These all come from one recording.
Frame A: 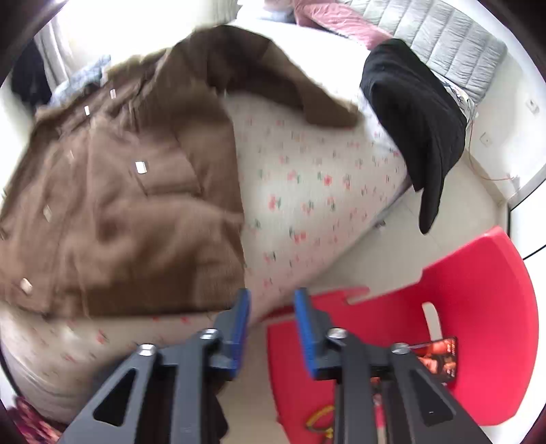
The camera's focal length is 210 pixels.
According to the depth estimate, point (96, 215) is 12 cm from the camera.
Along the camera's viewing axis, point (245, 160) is 19 cm out.
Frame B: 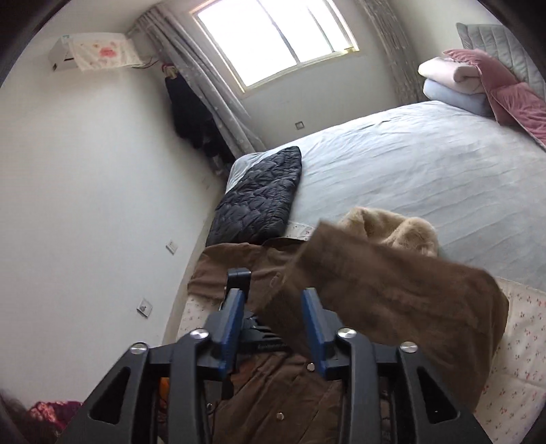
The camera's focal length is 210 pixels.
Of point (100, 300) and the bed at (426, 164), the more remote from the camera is point (100, 300).
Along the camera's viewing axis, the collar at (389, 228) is 42 cm out.
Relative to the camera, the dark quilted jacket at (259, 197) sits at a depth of 81 cm.
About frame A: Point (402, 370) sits 5 cm from the camera.
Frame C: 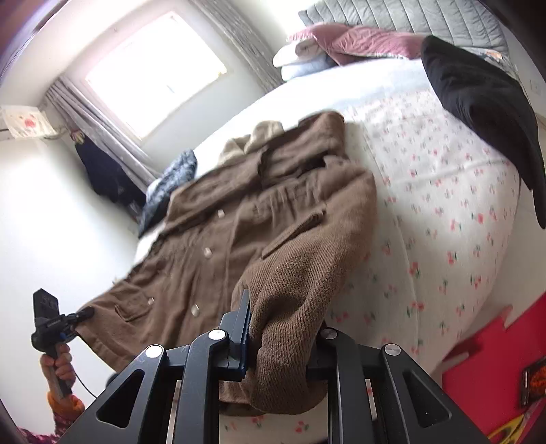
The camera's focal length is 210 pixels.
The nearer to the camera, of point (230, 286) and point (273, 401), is point (273, 401).
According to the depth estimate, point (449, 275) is 15 cm from the camera.
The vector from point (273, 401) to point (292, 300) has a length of 5 cm.
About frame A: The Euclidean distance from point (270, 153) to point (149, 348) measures 19 cm.
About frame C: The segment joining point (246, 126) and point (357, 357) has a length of 119 cm.
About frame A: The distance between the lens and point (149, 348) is 6 cm.
